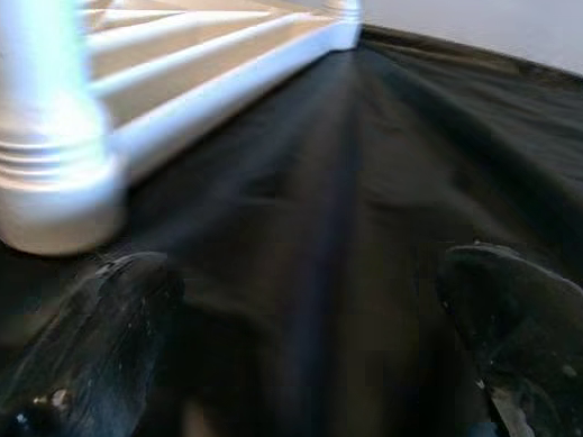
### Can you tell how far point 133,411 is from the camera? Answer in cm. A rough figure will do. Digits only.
8

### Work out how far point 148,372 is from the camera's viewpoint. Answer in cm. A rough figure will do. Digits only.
8

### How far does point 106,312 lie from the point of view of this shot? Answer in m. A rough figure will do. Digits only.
0.07

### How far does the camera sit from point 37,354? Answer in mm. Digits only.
62

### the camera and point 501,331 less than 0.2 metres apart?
yes

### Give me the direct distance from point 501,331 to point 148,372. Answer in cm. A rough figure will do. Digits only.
6

